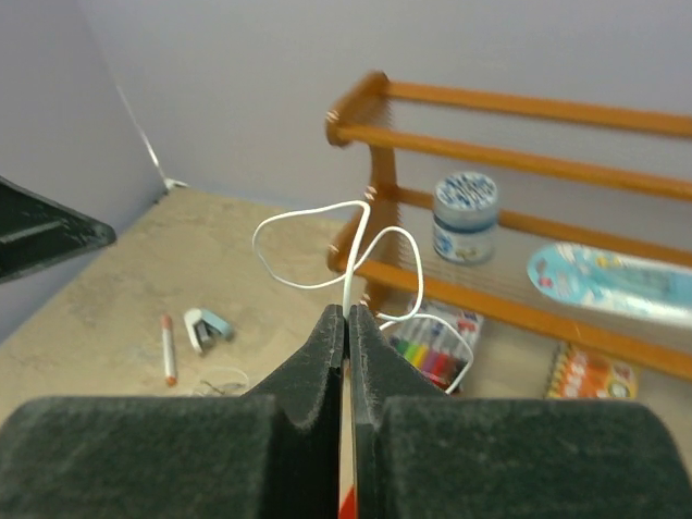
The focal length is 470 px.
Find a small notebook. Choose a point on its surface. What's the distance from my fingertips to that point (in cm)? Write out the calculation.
Where the fingertips would meet: at (346, 313), depth: about 15.0 cm
Small notebook: at (591, 374), depth: about 51.5 cm
Forward = object depth - fingertip depth = 51.5 - 15.0 = 36.5 cm
Right of the fingertips: about 26.5 cm
Down from the fingertips: about 10.5 cm
Total distance = sqrt(forward^2 + right^2 + down^2) = sqrt(36.5^2 + 26.5^2 + 10.5^2) = 46.3 cm
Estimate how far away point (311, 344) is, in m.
0.107
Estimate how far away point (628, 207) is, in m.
0.552
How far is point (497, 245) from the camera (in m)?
0.499
